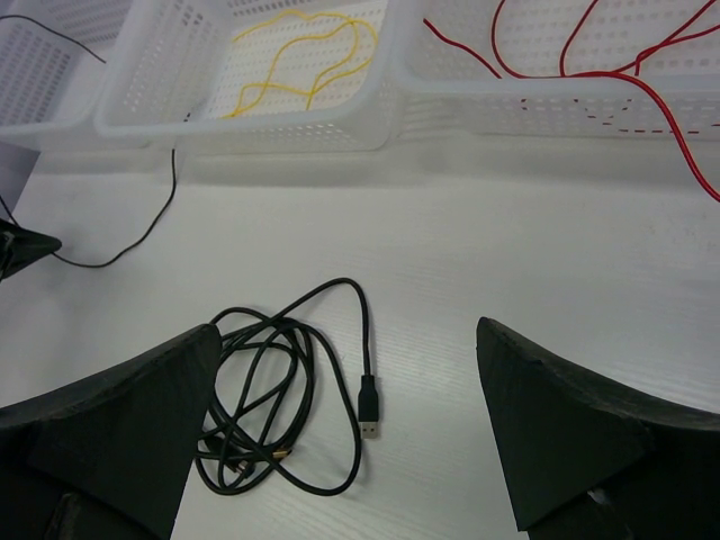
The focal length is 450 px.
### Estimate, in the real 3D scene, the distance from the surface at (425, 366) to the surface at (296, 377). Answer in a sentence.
Measured point to point, the surface at (425, 366) and the surface at (296, 377) are 11.8 cm apart.

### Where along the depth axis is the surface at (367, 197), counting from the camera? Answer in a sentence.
The z-distance from the camera to the surface at (367, 197) is 42.0 cm.

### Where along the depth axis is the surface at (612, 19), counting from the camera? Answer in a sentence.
From the lens, the surface at (612, 19) is about 36.4 cm away.

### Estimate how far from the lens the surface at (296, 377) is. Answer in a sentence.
The range from the camera to the surface at (296, 377) is 39.0 cm.

